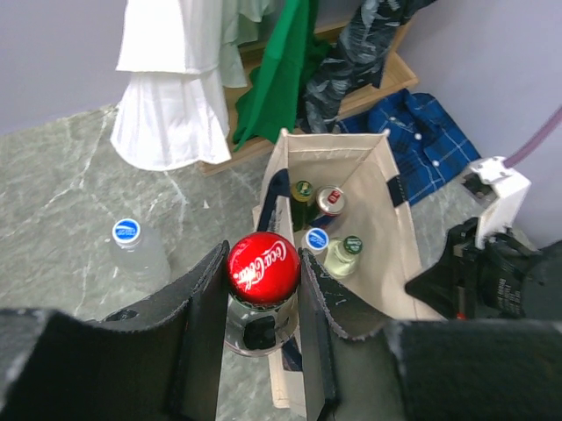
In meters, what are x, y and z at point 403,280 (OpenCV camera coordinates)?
(0.157, 0.086, 0.435)

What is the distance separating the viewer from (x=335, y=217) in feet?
1.855

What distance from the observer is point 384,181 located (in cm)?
46.9

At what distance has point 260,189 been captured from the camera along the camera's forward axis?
26.78 inches

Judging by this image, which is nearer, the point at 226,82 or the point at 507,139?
the point at 226,82

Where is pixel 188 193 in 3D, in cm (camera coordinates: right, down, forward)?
(-17.2, -3.6, 64.7)

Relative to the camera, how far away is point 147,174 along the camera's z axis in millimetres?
646

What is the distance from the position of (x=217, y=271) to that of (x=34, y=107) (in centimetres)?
69.5

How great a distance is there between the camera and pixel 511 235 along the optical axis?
12.32 inches

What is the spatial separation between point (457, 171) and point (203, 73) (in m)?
0.649

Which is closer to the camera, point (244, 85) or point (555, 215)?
point (244, 85)

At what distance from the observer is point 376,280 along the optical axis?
498 mm

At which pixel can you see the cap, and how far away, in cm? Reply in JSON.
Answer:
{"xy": [261, 266], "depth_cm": 11.9}

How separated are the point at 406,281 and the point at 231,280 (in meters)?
0.375

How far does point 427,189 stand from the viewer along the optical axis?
29.18 inches

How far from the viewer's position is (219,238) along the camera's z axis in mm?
624

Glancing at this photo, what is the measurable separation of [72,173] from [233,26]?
396 millimetres

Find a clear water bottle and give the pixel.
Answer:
(133, 254)

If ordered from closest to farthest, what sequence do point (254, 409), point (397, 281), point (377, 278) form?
point (254, 409), point (397, 281), point (377, 278)

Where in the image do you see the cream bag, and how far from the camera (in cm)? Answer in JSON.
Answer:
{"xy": [373, 189], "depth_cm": 49.5}
